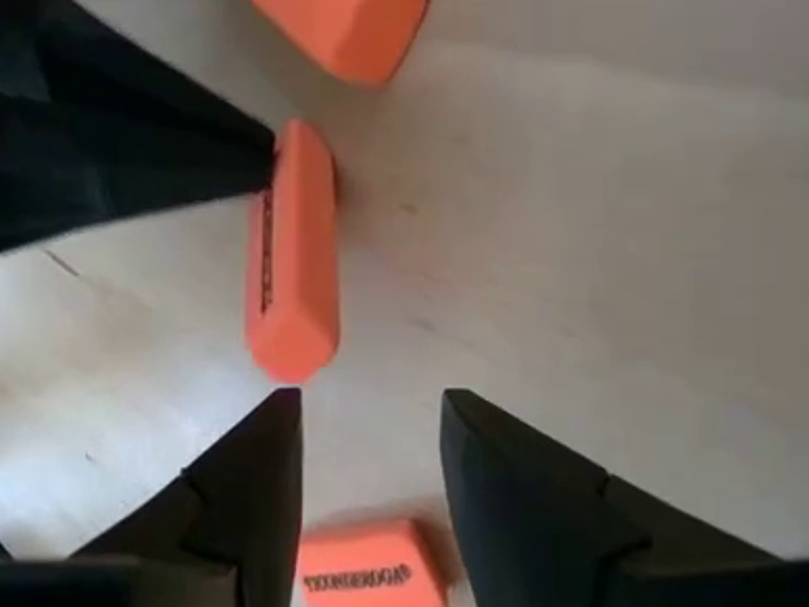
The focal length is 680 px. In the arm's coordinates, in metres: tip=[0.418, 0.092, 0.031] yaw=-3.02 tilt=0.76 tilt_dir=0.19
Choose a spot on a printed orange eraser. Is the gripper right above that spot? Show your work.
Printed orange eraser: pixel (368, 570)
Going straight down, the gripper lands at: (507, 343)
Error right in the image ≈ -0.024 m
Error up in the image ≈ -0.068 m
Image right, in the arm's axes = (cos(yaw), sin(yaw)) = (cos(-3.02), sin(-3.02)) = (-0.993, -0.121)
Image up, in the arm's axes = (-sin(yaw), cos(yaw)) = (0.121, -0.993)
Move = error right × image right + error up × image up = -0.024 × (-0.993, -0.121) + (-0.068) × (0.121, -0.993) = (0.016, 0.070) m
New position = tip + move = (0.418, 0.092) + (0.016, 0.070) = (0.434, 0.162) m
Distance to move = √(0.016² + 0.070²) = 0.072 m
Lined up (within 0.02 m)? 0.072 ≥ 0.02, so no
